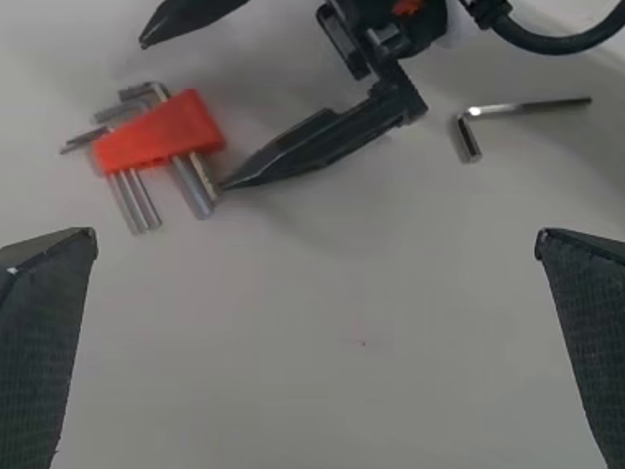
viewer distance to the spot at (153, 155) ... 256 mm.
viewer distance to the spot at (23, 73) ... 276 mm.
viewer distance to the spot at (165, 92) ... 278 mm.
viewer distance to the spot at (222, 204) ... 255 mm.
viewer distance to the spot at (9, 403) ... 68 mm.
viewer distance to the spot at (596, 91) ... 319 mm.
